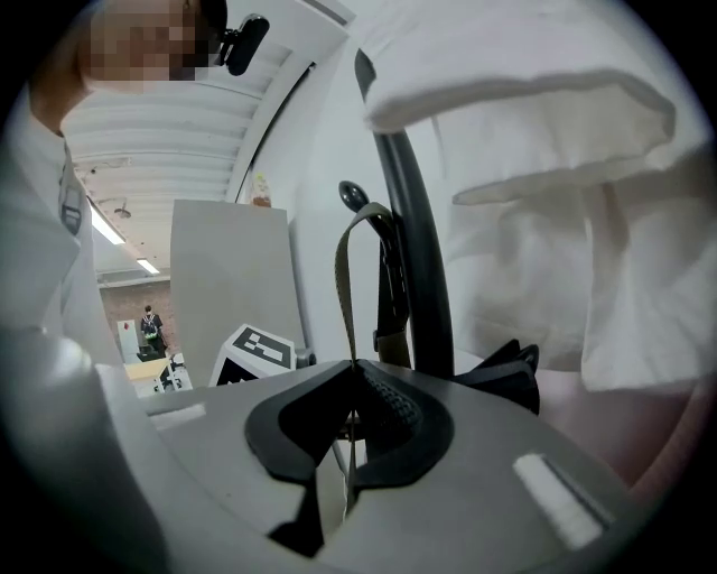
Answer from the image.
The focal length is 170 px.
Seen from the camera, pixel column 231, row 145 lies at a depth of 983 mm.
